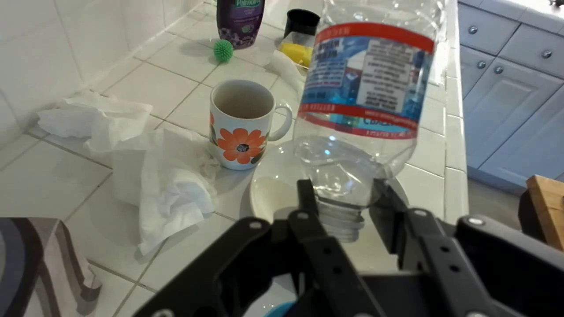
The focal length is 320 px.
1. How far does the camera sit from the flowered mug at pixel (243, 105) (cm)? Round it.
It's 44 centimeters away.
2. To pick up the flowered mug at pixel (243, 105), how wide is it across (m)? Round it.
My estimate is 0.11 meters.
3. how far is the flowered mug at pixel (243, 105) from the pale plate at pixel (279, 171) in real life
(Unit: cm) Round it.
About 10 centimeters, straight-line.
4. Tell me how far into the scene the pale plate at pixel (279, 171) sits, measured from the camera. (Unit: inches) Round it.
18 inches or so.
